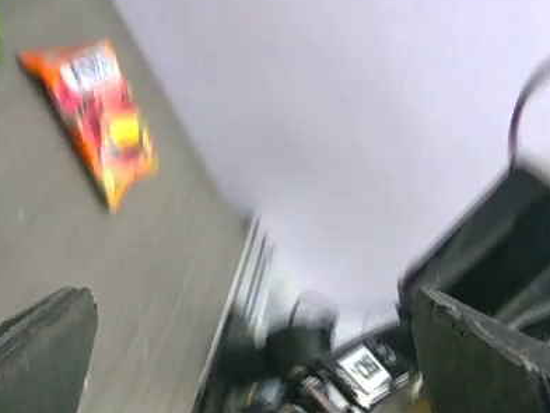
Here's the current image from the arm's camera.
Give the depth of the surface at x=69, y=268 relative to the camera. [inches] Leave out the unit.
20.6

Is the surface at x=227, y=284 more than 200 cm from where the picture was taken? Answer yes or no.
No

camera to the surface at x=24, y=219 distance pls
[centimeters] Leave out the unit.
48.8

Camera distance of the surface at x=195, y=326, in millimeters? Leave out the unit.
719

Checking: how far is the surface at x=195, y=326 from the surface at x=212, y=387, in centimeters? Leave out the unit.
8.2

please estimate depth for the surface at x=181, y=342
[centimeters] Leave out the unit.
67.3

